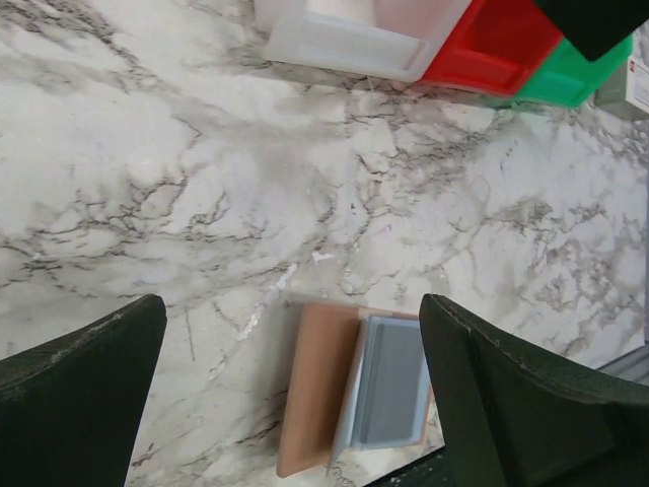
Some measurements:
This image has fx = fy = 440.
Operator: The spot at <363, 129> and the spot at <240, 114>: which of them is farther from the lens?
Robot: The spot at <363, 129>
Operator: Give me the range from the camera to the spot at <33, 122>. Round it.
Robot: ~20 cm
Operator: Is the spot at <46, 368> further away from the camera than the spot at <106, 44>? Return a boolean.
Robot: False
Operator: Estimate how far from the lens the spot at <92, 167> is. Round it.
Robot: ~21 cm
Operator: what is distance of the spot at <346, 257> to the camera
Round it.
Robot: ~31 cm
Operator: Estimate the distance that separates the spot at <346, 257> and the spot at <92, 167>. Round it.
Robot: ~17 cm
